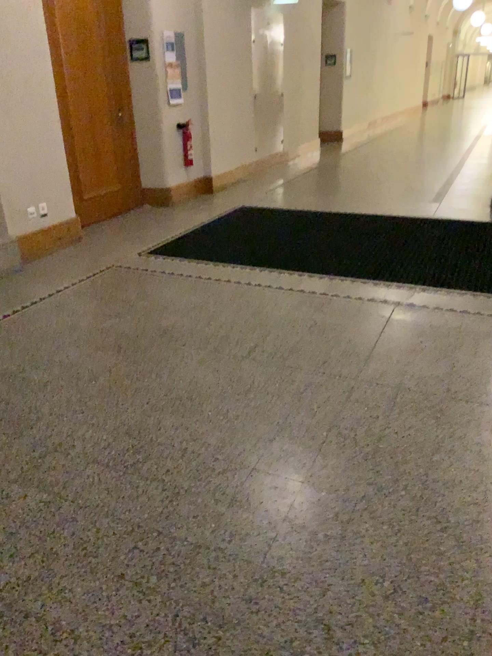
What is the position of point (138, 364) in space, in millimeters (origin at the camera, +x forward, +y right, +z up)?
(2799, -550, -222)

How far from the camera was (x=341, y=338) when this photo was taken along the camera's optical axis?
301 cm

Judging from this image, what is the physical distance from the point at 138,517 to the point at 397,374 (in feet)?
4.67

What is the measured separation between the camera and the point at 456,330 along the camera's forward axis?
3.06 m

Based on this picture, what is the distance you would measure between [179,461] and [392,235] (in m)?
3.33

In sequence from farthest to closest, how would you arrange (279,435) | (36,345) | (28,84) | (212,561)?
1. (28,84)
2. (36,345)
3. (279,435)
4. (212,561)

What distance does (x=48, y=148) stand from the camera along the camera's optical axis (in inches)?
180

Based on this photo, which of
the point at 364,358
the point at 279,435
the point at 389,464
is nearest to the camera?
the point at 389,464

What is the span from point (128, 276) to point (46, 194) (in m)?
1.24

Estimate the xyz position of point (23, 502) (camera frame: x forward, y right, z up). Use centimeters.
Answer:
(189, -78, -63)

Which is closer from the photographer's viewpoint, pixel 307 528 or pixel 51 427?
pixel 307 528

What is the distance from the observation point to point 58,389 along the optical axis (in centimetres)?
258

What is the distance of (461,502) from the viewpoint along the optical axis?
184 cm

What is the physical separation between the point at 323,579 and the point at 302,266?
111 inches

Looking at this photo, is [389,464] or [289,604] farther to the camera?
[389,464]

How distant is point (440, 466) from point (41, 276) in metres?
3.21

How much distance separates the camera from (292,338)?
3.02 m

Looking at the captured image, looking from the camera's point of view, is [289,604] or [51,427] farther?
[51,427]

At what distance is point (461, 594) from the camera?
4.99ft

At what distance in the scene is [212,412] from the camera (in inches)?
94.0

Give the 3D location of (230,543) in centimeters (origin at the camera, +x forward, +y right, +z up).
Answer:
(170, -4, -70)

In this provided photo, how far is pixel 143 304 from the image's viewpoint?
3525mm

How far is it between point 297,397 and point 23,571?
4.27ft
